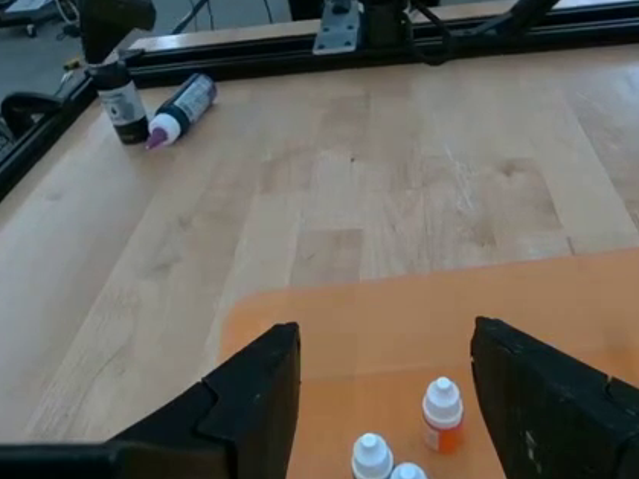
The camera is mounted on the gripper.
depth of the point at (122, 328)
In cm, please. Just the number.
33.2
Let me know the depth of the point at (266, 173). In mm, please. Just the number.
445
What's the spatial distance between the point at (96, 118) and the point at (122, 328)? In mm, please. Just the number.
346
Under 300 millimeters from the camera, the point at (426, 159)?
no
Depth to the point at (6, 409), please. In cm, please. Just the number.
29.7
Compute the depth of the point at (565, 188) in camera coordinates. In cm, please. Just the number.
36.6
